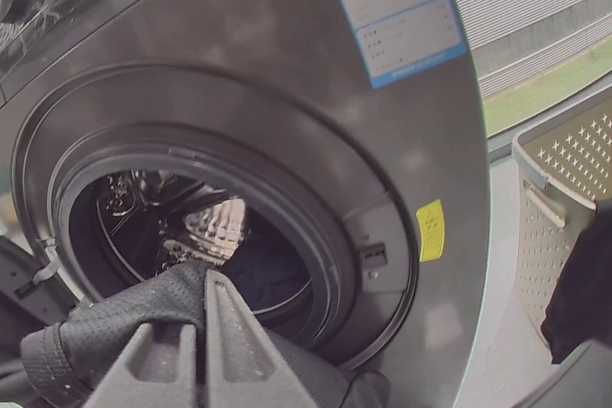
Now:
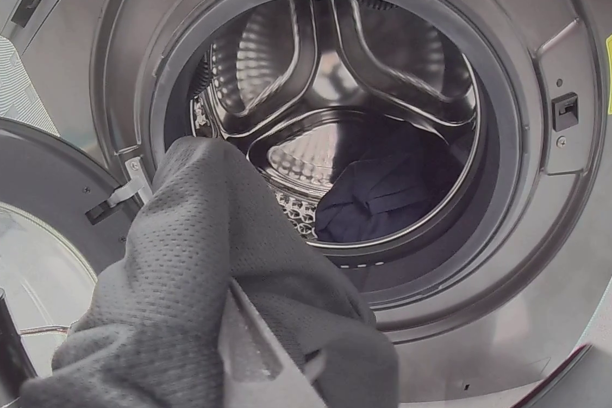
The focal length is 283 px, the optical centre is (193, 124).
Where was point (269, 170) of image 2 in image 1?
[186, 233]
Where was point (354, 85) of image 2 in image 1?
hidden
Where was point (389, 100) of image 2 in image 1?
hidden
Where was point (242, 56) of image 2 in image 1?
hidden
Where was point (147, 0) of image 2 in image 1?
[49, 143]
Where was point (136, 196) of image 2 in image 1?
[56, 276]
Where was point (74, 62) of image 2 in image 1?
[0, 171]
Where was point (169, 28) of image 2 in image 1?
[66, 167]
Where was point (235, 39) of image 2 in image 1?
hidden
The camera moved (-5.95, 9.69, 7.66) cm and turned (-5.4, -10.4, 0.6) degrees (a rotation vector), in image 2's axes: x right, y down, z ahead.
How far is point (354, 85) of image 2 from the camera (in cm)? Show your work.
In image 1: hidden, so can't triangulate
Depth by eye ≈ 41.2 cm
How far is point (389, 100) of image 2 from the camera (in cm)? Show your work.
In image 1: hidden, so can't triangulate
Depth by eye ≈ 39.4 cm
